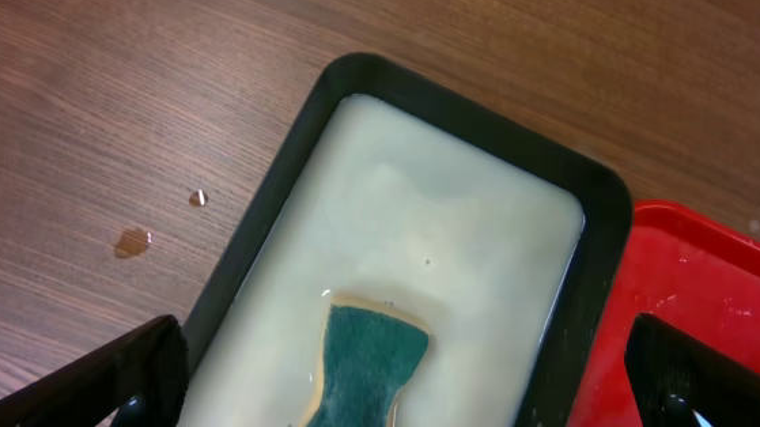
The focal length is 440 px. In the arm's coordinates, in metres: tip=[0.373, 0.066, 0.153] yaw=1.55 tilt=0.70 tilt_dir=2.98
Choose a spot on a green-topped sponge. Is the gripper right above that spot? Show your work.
Green-topped sponge: pixel (374, 344)
Where the gripper would land: (371, 307)
Error right in the image ~ 0.001 m
Error up in the image ~ -0.020 m
Image right, in the arm's axes = (cos(yaw), sin(yaw)) = (cos(1.55), sin(1.55)) = (0.021, 1.000)
Image up, in the arm's axes = (-sin(yaw), cos(yaw)) = (-1.000, 0.021)
Move = error right * image right + error up * image up = 0.001 * (0.021, 1.000) + (-0.020) * (-1.000, 0.021) = (0.020, 0.001) m
Goal = tip + move = (0.373, 0.066) + (0.020, 0.001) = (0.393, 0.067) m
Distance to move = sqrt(0.020**2 + 0.001**2) = 0.02002 m
Lined up (within 0.02 m)? 0.02002 >= 0.02, so no
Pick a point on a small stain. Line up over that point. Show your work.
Small stain: pixel (136, 238)
Where the gripper would land: (371, 307)
Error right in the image ~ -0.132 m
Error up in the image ~ 0.036 m
Image right, in the arm's axes = (cos(yaw), sin(yaw)) = (cos(1.55), sin(1.55)) = (0.021, 1.000)
Image up, in the arm's axes = (-sin(yaw), cos(yaw)) = (-1.000, 0.021)
Move = error right * image right + error up * image up = -0.132 * (0.021, 1.000) + 0.036 * (-1.000, 0.021) = (-0.039, -0.131) m
Goal = tip + move = (0.373, 0.066) + (-0.039, -0.131) = (0.334, -0.065) m
Distance to move = sqrt((-0.039)**2 + (-0.131)**2) = 0.137 m
Already lined up (within 0.02 m)? 0.137 >= 0.02, so no
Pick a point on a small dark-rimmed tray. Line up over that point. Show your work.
Small dark-rimmed tray: pixel (359, 74)
Where the gripper would land: (371, 307)
Error right in the image ~ -0.012 m
Error up in the image ~ 0.130 m
Image right, in the arm's axes = (cos(yaw), sin(yaw)) = (cos(1.55), sin(1.55)) = (0.021, 1.000)
Image up, in the arm's axes = (-sin(yaw), cos(yaw)) = (-1.000, 0.021)
Move = error right * image right + error up * image up = -0.012 * (0.021, 1.000) + 0.130 * (-1.000, 0.021) = (-0.130, -0.009) m
Goal = tip + move = (0.373, 0.066) + (-0.130, -0.009) = (0.243, 0.057) m
Distance to move = sqrt((-0.130)**2 + (-0.009)**2) = 0.130 m
Already lined up (within 0.02 m)? 0.130 >= 0.02, so no
